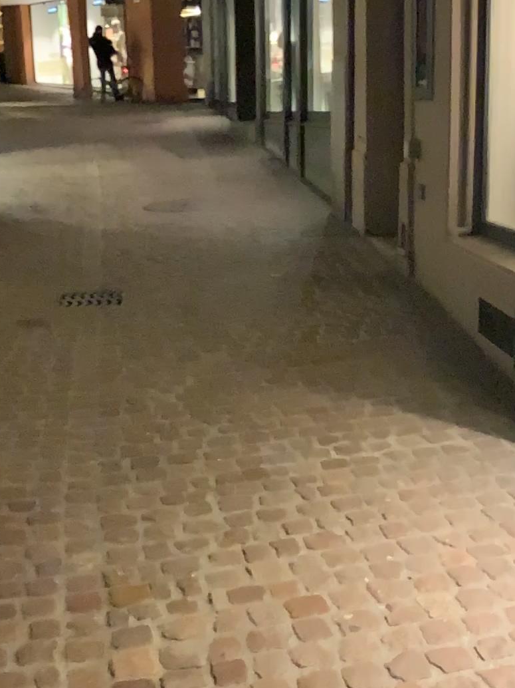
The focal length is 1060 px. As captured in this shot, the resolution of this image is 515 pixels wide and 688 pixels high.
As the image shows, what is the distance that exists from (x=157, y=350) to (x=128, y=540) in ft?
6.24

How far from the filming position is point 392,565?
9.25 ft

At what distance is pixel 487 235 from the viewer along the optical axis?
4.65m

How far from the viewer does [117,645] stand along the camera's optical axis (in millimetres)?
2503

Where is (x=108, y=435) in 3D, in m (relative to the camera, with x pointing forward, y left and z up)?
(3.86, 0.55, -0.34)

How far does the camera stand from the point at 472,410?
3927 mm

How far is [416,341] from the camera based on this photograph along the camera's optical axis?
4.82 metres

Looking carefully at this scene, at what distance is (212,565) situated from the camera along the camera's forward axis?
288 centimetres

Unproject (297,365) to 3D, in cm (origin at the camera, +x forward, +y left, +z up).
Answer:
(456, -17, -9)

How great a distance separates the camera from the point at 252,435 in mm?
3805

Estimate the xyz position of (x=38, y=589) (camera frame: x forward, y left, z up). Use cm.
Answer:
(276, 58, -65)

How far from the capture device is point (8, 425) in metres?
3.97

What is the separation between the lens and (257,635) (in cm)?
253
